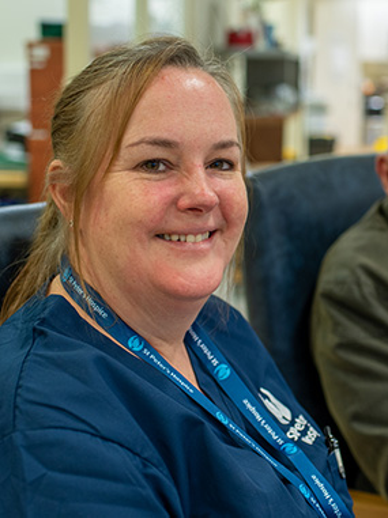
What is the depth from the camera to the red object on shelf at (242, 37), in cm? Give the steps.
Opposite edges: (226, 38), (254, 38)
True size across the view ≈ 16.6 cm
Size in pixels = 254 − 226 = 28 px
Focal length ≈ 780 px
Distance from the camera = focal length × true size / size in pixels = 780 × 16.6 / 28 = 462.4 cm
